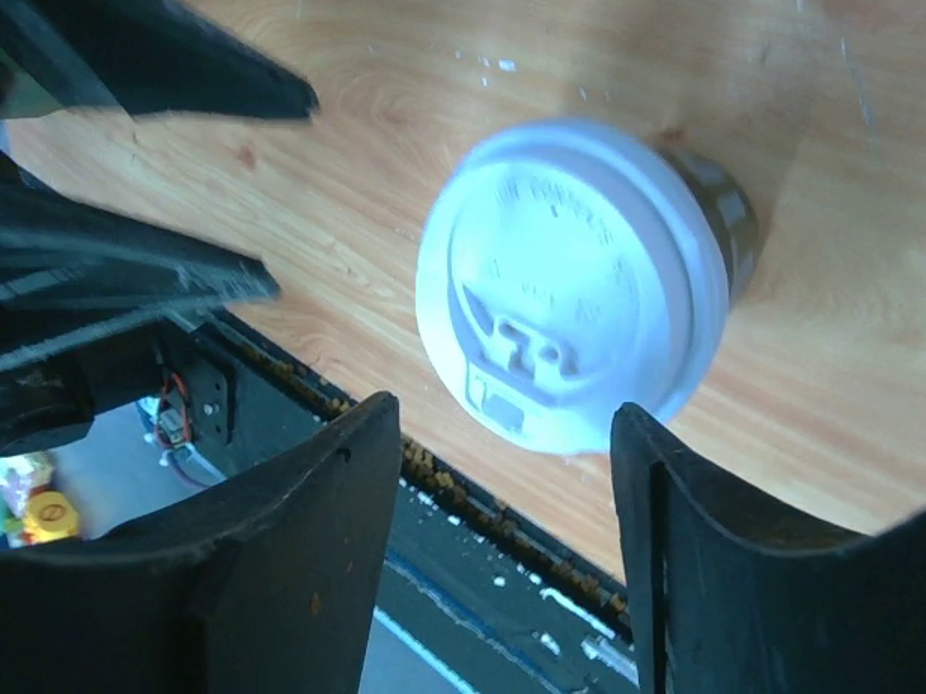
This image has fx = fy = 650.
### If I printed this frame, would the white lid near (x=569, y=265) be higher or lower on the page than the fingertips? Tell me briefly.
In the frame, the white lid near (x=569, y=265) appears higher than the fingertips.

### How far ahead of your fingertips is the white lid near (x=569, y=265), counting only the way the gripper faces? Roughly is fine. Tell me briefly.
I'd say 0.03 meters.

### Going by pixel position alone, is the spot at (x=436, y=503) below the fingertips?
Yes.

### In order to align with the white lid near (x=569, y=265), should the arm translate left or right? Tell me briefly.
Should be right.

